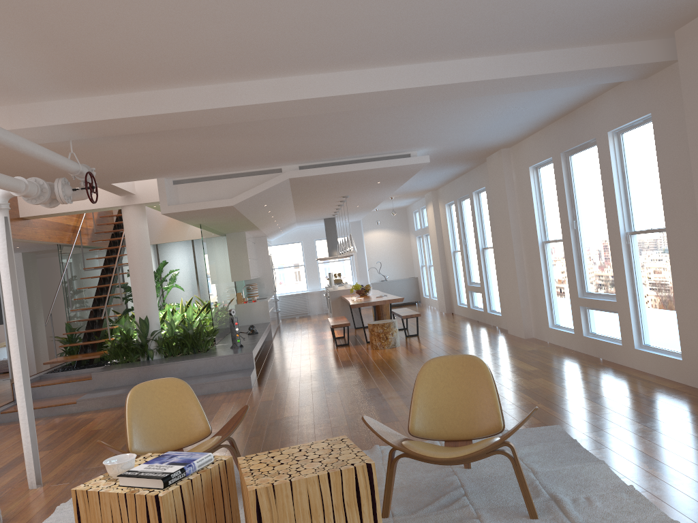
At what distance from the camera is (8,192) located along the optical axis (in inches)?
178

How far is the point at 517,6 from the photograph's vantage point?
3.65 metres

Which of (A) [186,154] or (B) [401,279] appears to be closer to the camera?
(A) [186,154]

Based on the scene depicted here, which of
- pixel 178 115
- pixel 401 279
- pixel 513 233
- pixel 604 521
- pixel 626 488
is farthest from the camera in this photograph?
pixel 401 279

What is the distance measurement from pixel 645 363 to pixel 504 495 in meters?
3.09

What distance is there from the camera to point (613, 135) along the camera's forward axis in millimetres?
5875

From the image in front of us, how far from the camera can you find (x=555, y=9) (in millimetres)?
3780

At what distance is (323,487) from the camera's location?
2549mm

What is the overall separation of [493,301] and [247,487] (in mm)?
8442

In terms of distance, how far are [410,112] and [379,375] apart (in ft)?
10.4

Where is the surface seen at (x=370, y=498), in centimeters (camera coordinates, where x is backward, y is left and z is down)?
(-260, -9, 102)

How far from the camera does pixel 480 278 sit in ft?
35.3

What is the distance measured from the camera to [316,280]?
17497 millimetres

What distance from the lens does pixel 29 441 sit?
178 inches

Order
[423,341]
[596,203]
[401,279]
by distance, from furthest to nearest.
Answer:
[401,279], [423,341], [596,203]

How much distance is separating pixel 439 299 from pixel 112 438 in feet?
29.8

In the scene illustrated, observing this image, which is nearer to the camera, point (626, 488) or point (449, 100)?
point (626, 488)

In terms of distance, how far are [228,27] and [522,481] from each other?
2.92 m

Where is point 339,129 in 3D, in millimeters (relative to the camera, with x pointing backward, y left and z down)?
(-5963, 91, -1308)

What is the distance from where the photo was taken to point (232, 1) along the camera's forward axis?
3110 mm

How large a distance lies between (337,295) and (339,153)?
5727 mm

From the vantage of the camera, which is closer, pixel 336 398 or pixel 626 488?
pixel 626 488

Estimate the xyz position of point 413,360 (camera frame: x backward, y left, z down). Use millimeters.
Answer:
(-7936, -846, 1302)
